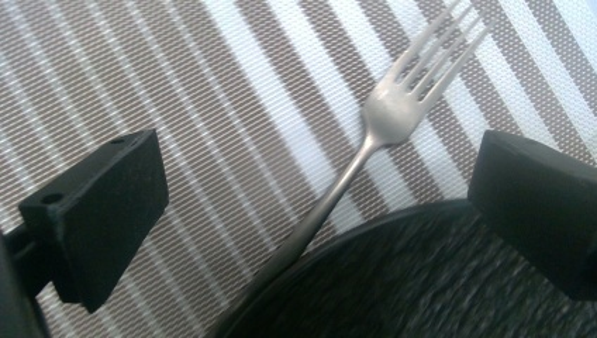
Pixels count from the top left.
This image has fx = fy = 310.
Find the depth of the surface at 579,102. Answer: 5.2 in.
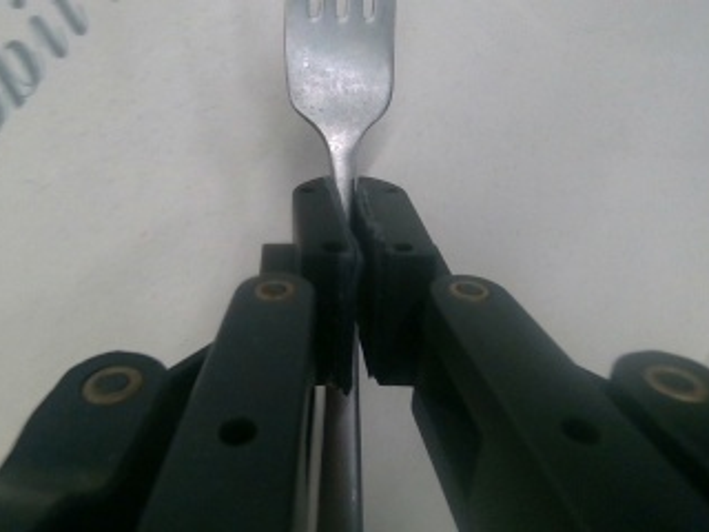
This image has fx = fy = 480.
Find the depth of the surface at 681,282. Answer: 6.3 in.
